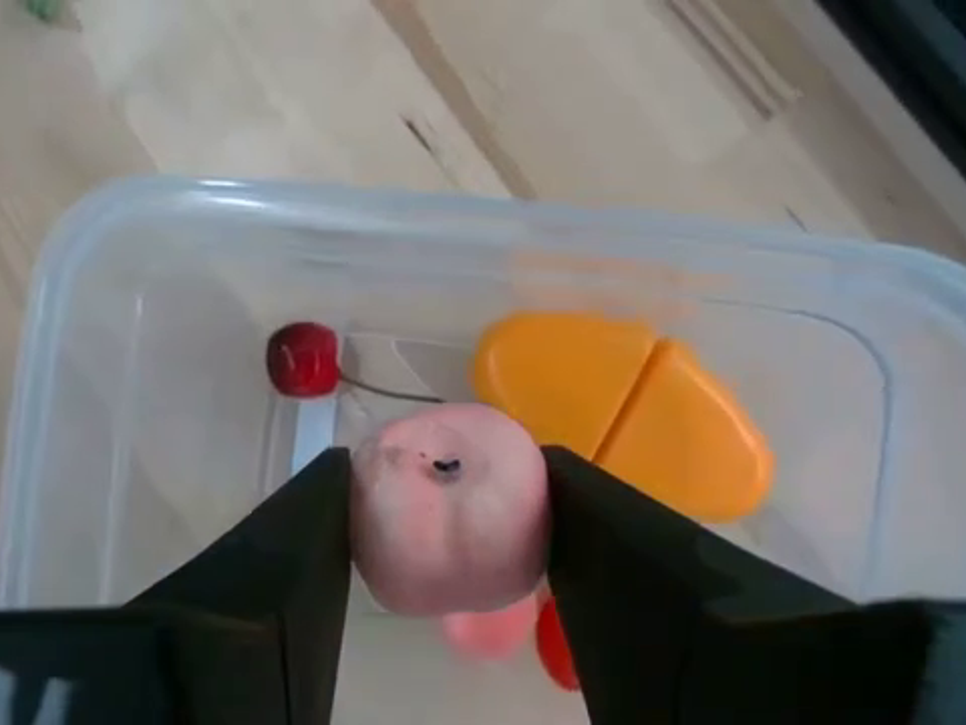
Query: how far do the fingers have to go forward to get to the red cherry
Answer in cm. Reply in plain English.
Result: I'd say 8.5 cm.
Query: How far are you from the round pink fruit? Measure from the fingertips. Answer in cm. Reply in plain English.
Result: Looks like 2.2 cm.
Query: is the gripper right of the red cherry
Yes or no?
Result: yes
